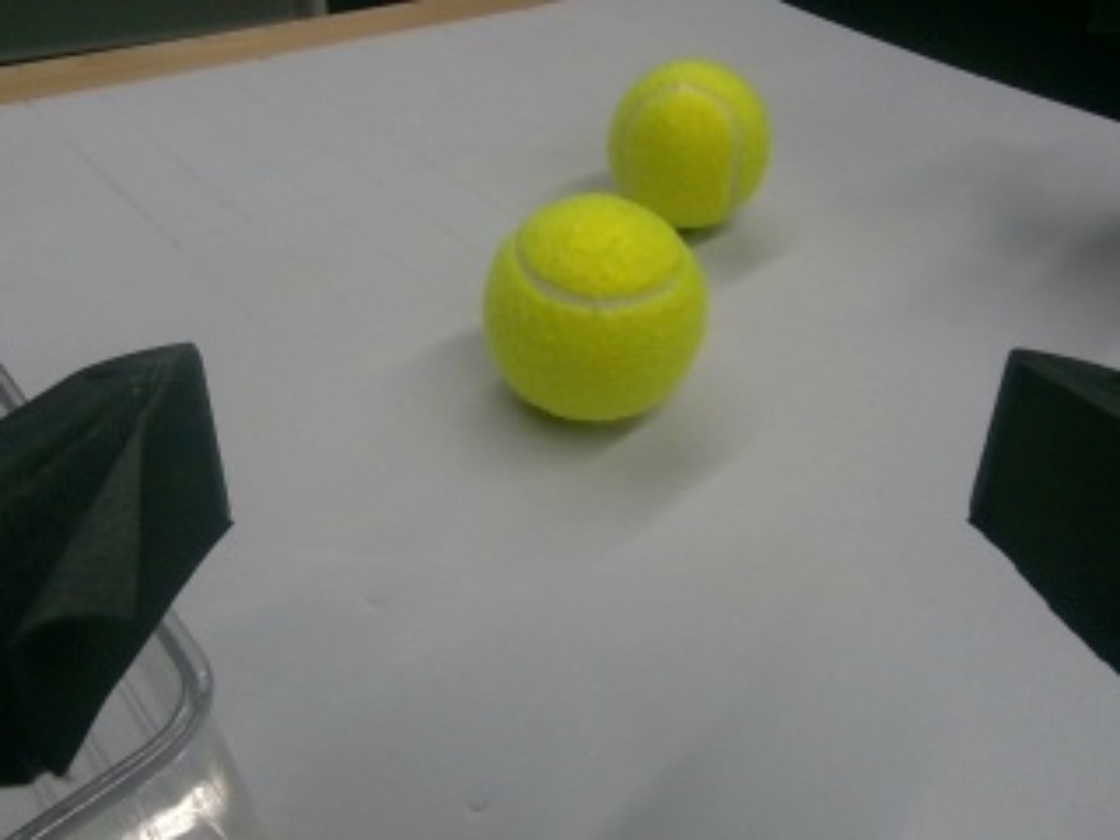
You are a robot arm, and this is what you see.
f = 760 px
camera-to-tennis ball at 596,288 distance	20 cm.
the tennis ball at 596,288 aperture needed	6 cm.
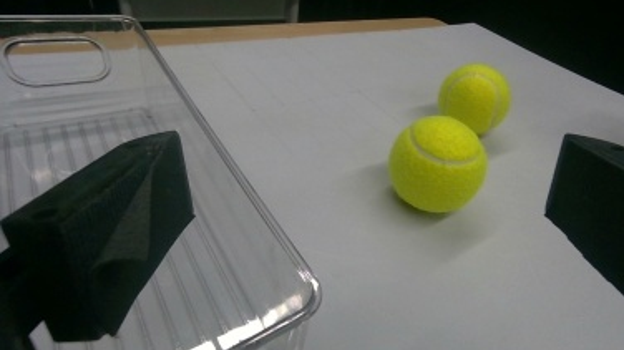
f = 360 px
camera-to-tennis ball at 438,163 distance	22 cm.
